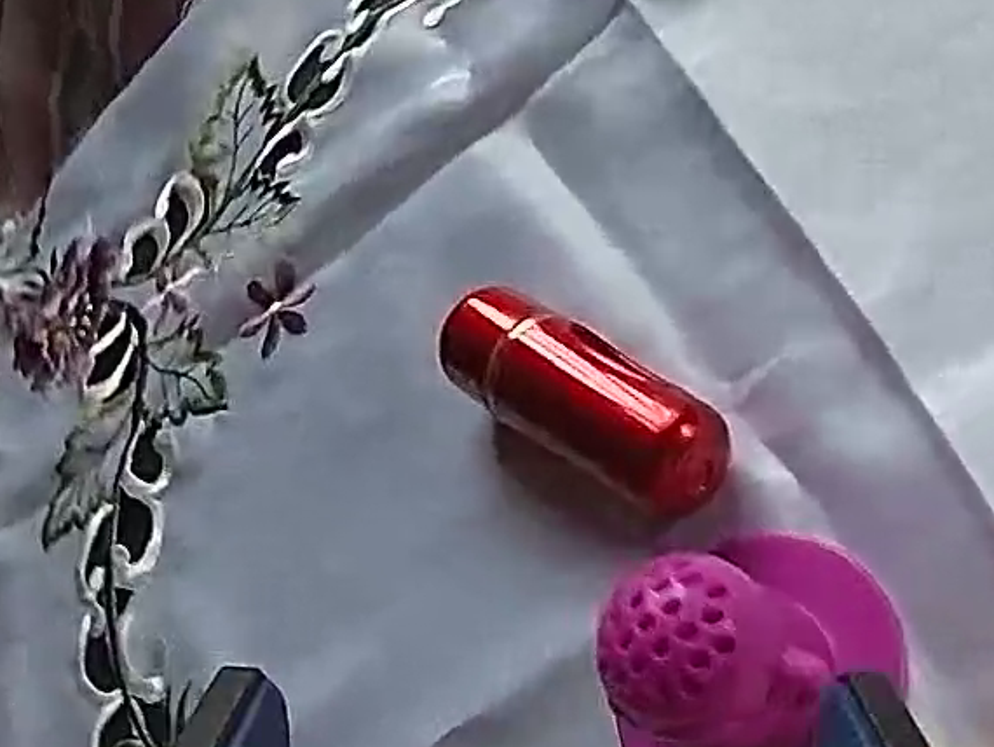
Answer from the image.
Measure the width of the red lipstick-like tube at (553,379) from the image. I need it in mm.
roughly 25 mm
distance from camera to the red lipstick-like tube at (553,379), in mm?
roughly 216 mm
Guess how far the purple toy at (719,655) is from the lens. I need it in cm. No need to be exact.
roughly 15 cm
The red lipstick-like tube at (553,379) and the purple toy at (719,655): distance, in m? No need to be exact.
roughly 0.08 m
